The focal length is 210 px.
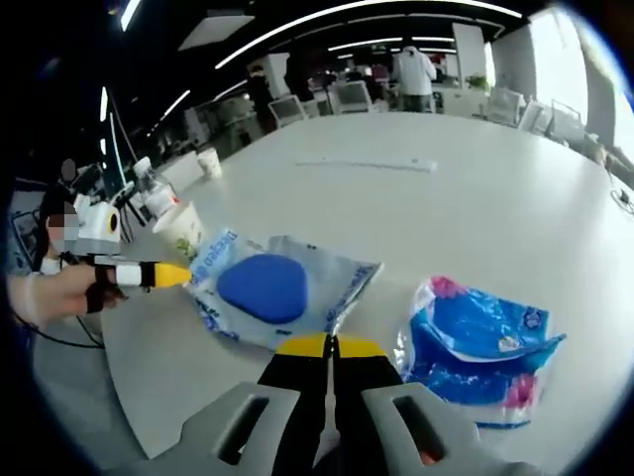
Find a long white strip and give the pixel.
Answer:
(367, 164)

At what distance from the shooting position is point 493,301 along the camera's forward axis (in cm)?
13.3

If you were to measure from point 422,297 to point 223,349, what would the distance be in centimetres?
18.3

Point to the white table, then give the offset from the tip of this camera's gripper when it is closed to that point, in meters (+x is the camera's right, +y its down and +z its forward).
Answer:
(476, 218), offset (0.179, -0.085, 0.090)

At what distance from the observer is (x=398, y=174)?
0.332 m

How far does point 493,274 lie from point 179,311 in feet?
1.195

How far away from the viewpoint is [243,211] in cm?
35.4

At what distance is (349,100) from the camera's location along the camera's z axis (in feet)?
6.966

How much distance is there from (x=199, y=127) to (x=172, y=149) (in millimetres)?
834

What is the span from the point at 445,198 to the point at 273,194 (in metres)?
0.287

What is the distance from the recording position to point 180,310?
21.2 centimetres

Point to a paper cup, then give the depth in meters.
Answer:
[183,230], 0.232 meters

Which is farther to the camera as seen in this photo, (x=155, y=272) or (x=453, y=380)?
(x=155, y=272)

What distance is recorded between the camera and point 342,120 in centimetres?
75.7

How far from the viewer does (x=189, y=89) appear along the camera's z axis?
315.7cm

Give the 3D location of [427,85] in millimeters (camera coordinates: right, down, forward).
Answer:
(1169, -1833, 1745)

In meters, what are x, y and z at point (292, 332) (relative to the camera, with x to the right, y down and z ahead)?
(-0.030, 0.077, 0.165)

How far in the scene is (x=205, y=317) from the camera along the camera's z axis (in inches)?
7.42

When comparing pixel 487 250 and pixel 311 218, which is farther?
pixel 311 218

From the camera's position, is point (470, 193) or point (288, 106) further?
point (288, 106)
